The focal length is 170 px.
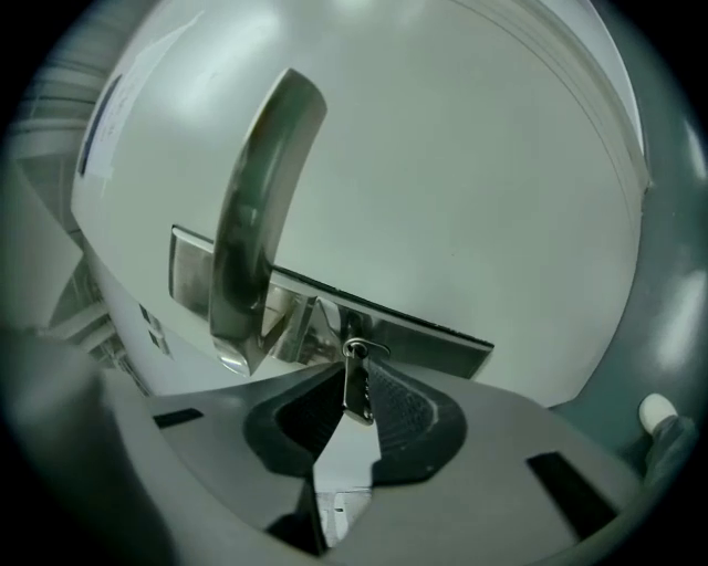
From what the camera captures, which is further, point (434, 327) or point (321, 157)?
point (434, 327)

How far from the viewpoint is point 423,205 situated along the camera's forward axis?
4.47 inches

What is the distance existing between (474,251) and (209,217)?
0.229m

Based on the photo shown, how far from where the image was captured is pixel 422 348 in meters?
0.144

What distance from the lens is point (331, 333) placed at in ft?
0.458

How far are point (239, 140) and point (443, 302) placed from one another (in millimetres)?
222

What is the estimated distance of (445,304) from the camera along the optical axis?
133 mm

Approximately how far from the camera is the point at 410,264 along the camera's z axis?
12.6 centimetres

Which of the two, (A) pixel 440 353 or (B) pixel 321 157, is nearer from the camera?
(B) pixel 321 157

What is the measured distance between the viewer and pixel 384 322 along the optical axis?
138 millimetres

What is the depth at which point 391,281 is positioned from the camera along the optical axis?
12.9 centimetres

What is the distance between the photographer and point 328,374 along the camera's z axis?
8.9cm

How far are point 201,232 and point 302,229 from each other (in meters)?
0.098

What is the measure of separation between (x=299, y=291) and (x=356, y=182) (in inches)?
3.62

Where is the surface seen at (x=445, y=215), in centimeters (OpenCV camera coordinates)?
(7.0, -4.9, 11.5)

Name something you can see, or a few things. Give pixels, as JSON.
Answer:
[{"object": "key", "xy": [358, 387]}, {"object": "metal lever handle", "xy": [259, 210]}, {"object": "white door", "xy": [464, 167]}]

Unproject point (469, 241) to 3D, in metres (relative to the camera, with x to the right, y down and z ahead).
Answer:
(0.094, -0.031, 0.119)
